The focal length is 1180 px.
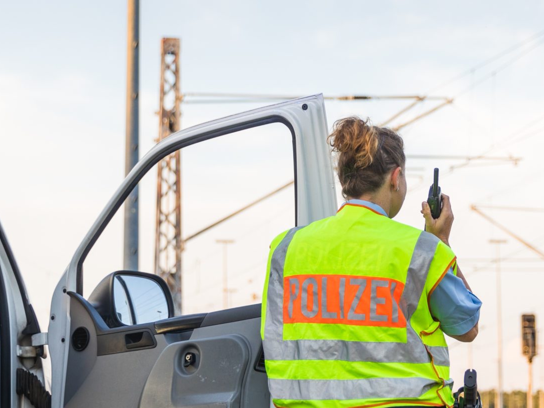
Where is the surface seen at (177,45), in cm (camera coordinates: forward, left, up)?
(1845, 147, 246)

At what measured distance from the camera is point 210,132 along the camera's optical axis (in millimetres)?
4125

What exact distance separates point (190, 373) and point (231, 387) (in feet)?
0.55

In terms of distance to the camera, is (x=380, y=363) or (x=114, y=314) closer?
(x=380, y=363)

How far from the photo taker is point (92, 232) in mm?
4306

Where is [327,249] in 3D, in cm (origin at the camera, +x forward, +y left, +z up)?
(356, -17, -14)

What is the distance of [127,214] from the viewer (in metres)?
10.3

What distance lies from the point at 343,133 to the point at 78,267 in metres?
1.21

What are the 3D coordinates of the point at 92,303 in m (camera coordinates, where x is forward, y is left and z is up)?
(4.31, 0.65, -0.36)

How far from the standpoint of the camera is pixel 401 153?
12.2 ft

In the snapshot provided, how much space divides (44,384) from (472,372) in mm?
1636

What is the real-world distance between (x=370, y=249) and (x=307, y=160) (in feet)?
1.47

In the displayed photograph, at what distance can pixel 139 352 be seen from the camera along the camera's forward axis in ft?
13.2

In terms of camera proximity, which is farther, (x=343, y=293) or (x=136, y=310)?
(x=136, y=310)

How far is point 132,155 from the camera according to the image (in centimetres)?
1225

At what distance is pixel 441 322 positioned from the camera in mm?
3507

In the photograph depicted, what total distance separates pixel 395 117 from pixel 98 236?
12451 millimetres

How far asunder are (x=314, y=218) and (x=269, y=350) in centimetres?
45

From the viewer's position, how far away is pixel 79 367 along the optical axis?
420 centimetres

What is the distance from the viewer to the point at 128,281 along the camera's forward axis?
441 centimetres
